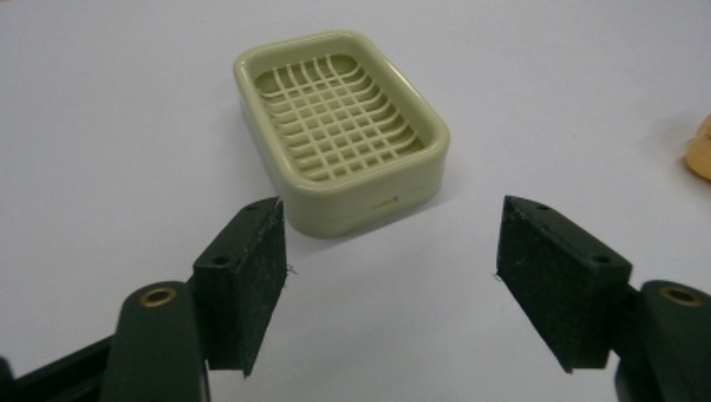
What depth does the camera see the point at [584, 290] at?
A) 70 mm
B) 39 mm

A

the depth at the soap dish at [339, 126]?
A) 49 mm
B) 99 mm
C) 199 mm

C

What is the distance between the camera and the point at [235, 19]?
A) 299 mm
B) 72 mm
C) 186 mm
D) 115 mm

A

